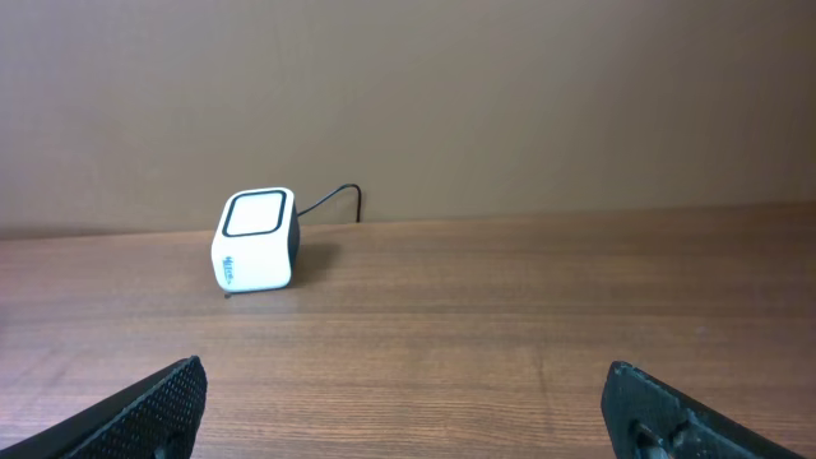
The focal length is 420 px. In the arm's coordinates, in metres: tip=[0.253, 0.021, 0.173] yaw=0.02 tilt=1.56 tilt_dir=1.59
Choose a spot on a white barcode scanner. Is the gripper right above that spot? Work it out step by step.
White barcode scanner: pixel (256, 242)
Where the gripper would land: below the picture
Offset right in the picture ≈ -0.181 m
Offset up in the picture ≈ 0.348 m
Picture right, in the arm's axes = (cos(yaw), sin(yaw)) = (cos(0.02), sin(0.02)) = (1.000, 0.020)
Picture up, in the arm's axes = (-sin(yaw), cos(yaw)) = (-0.020, 1.000)
Move = offset right * picture right + offset up * picture up = -0.181 * (1.000, 0.020) + 0.348 * (-0.020, 1.000) = (-0.188, 0.344) m
Goal = tip + move = (0.253, 0.021) + (-0.188, 0.344) = (0.065, 0.365) m
Length of the move = sqrt((-0.188)^2 + 0.344^2) = 0.392 m
Lined up (within 0.02 m)? 0.392 >= 0.02, so no
